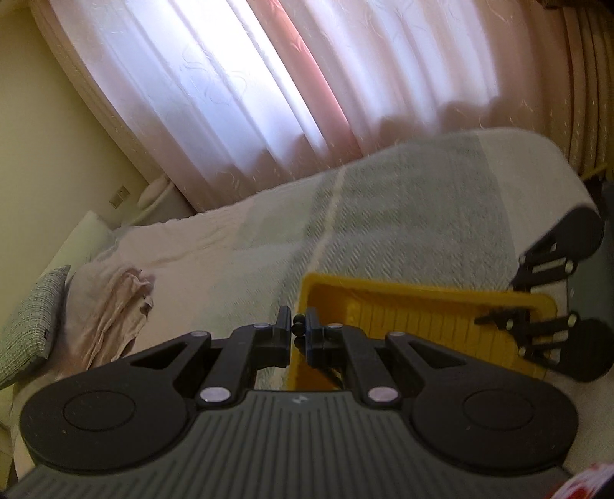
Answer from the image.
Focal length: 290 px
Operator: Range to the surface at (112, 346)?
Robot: Maybe 0.60 m.
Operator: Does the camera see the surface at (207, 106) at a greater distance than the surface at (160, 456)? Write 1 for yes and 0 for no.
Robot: 1
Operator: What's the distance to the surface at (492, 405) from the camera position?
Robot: Maybe 0.05 m.
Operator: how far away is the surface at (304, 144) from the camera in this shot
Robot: The depth is 1.26 m.
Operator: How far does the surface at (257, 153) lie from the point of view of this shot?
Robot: Depth: 1.39 m.
